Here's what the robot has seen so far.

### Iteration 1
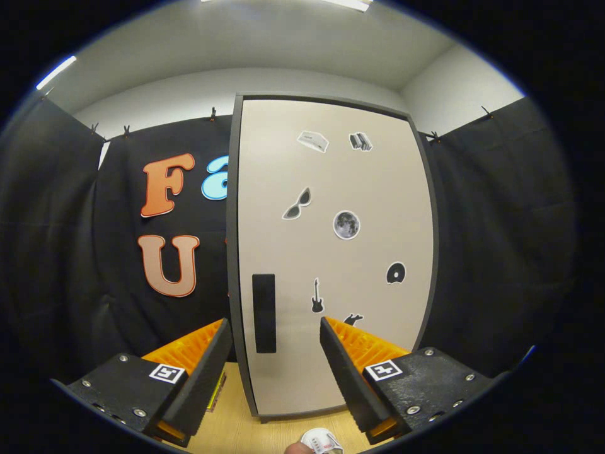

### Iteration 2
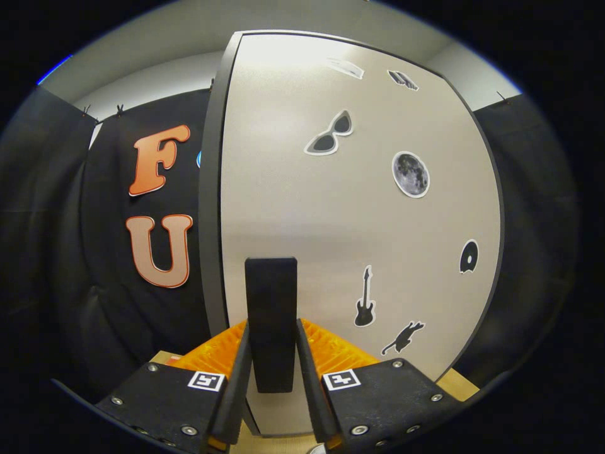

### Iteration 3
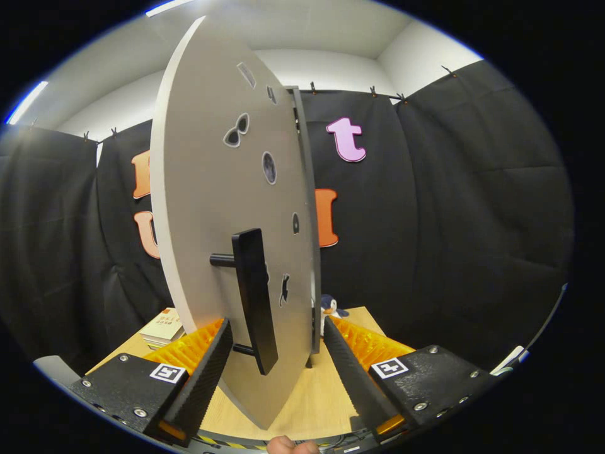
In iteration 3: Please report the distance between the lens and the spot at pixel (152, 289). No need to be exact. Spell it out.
eighty-three centimetres
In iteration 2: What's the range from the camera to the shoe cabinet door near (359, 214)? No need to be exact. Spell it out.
seventeen centimetres
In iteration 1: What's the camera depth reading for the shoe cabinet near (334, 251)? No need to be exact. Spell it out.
thirty-three centimetres
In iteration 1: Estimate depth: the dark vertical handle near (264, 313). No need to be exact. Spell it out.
thirty centimetres
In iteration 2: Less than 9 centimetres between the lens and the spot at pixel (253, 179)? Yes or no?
no
